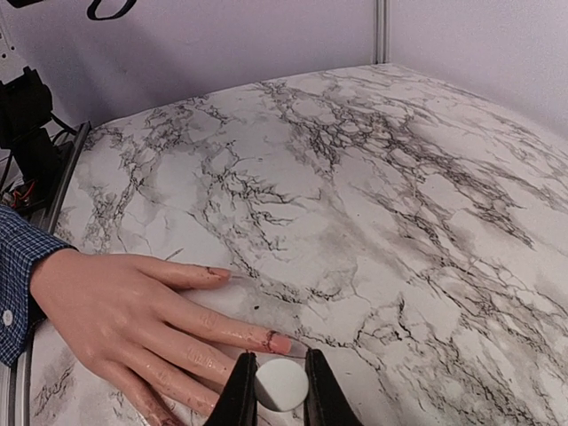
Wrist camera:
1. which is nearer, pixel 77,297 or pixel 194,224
Pixel 77,297.
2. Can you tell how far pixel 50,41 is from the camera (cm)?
~42.0 centimetres.
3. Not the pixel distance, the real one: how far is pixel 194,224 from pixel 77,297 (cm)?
~11.8 centimetres.
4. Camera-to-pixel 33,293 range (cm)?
~15.9 centimetres.
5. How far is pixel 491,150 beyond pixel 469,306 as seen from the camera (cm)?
~15.0 centimetres.
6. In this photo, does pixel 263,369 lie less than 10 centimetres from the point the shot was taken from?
Yes.
